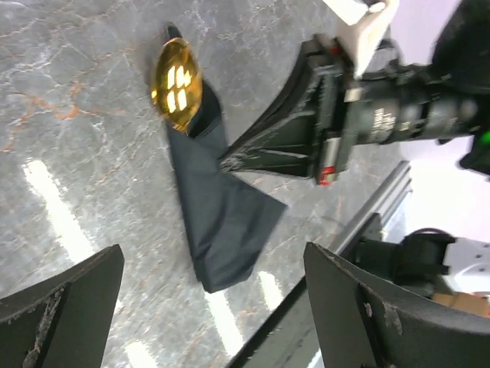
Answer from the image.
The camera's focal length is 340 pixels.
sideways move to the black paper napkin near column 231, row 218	Right: 17 millimetres
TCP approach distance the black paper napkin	129 millimetres
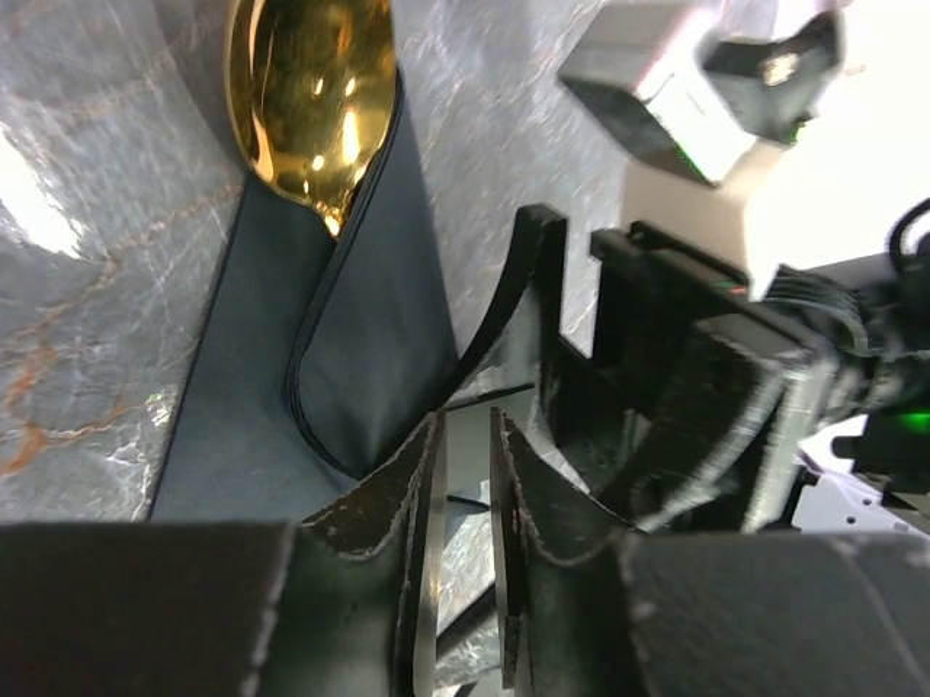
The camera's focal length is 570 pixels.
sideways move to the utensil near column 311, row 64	Left: 36 millimetres
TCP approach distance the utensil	54 millimetres
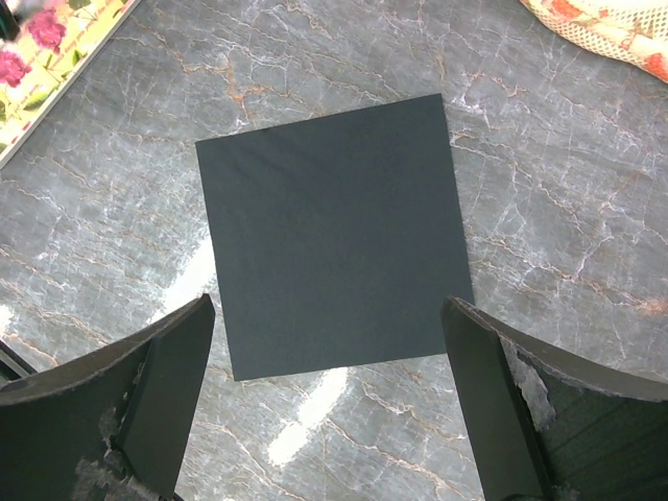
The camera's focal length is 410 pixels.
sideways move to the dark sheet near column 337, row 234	Right: 7 millimetres
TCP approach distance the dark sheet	140 millimetres
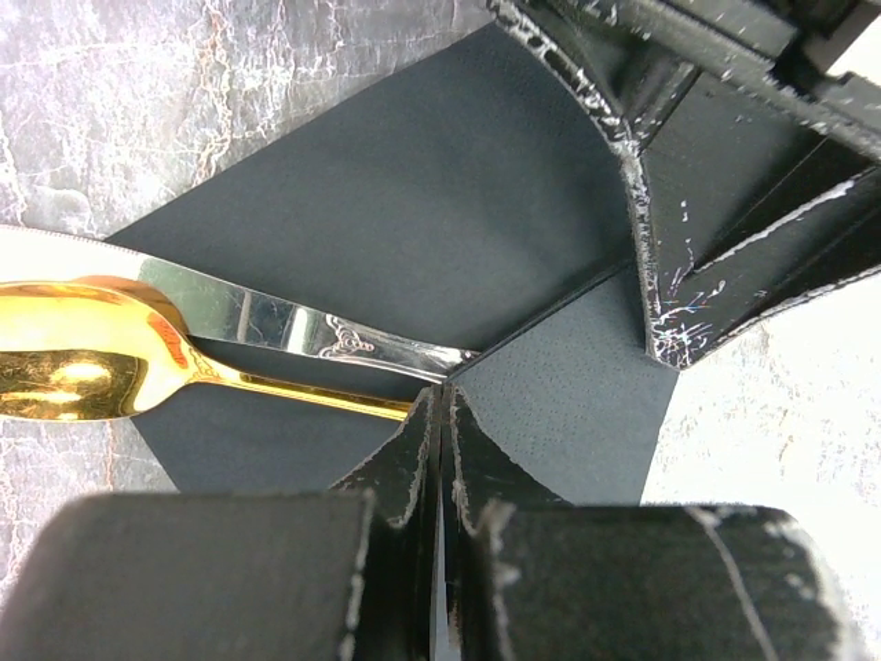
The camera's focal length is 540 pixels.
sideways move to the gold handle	Left: 69 millimetres
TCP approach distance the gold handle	13 millimetres
